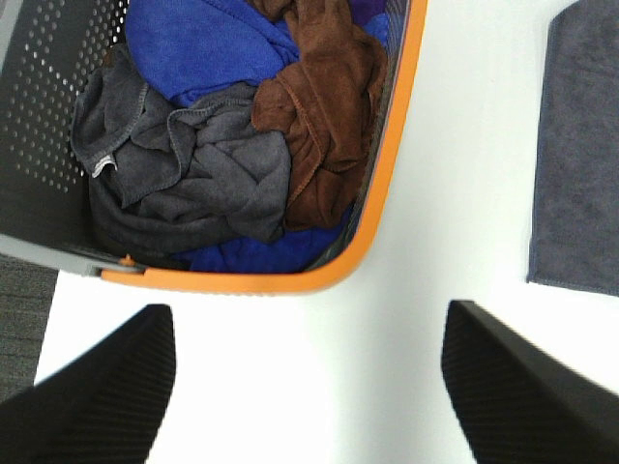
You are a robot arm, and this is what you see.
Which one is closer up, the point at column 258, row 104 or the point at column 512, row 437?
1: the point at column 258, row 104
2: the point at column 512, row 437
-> 2
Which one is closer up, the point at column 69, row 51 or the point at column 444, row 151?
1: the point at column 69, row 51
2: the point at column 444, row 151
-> 1
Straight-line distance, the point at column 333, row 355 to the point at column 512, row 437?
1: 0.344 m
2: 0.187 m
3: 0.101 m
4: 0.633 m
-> 1
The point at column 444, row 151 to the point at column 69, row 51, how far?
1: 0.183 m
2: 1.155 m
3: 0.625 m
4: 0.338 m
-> 4
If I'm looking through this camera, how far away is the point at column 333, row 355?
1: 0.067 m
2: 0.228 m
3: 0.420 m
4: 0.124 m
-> 3
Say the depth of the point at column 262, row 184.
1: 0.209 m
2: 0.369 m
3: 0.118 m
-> 2
